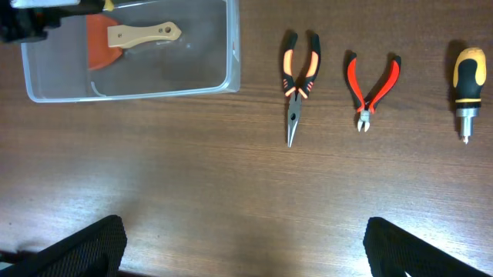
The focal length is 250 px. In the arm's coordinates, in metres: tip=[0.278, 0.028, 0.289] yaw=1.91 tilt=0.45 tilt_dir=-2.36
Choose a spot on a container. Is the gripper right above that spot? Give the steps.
Container: at (186, 66)
Where the gripper would land: (284, 155)
Offset right in the image ~ -0.164 m
Offset up in the image ~ 0.146 m
Image right, in the arm's axes = (cos(yaw), sin(yaw)) = (cos(1.91), sin(1.91)) = (-0.333, 0.943)
Image up, in the arm's axes = (-sin(yaw), cos(yaw)) = (-0.943, -0.333)
Move = offset right * image right + offset up * image up = -0.164 * (-0.333, 0.943) + 0.146 * (-0.943, -0.333) = (-0.083, -0.203) m
Target = tip + move = (0.278, 0.028) + (-0.083, -0.203) = (0.195, -0.175) m
Distance to move = sqrt((-0.083)**2 + (-0.203)**2) = 0.219 m
Lined up (within 0.02 m)? 0.219 >= 0.02, so no
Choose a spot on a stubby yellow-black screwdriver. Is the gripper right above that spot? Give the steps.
Stubby yellow-black screwdriver: at (470, 72)
Where the gripper would land: (284, 155)
Offset right in the image ~ 0.230 m
Offset up in the image ~ 0.111 m
Image right, in the arm's axes = (cos(yaw), sin(yaw)) = (cos(1.91), sin(1.91)) = (-0.333, 0.943)
Image up, in the arm's axes = (-sin(yaw), cos(yaw)) = (-0.943, -0.333)
Move = offset right * image right + offset up * image up = 0.230 * (-0.333, 0.943) + 0.111 * (-0.943, -0.333) = (-0.181, 0.180) m
Target = tip + move = (0.278, 0.028) + (-0.181, 0.180) = (0.097, 0.208) m
Distance to move = sqrt((-0.181)**2 + 0.180**2) = 0.255 m
Lined up (within 0.02 m)? 0.255 >= 0.02, so no
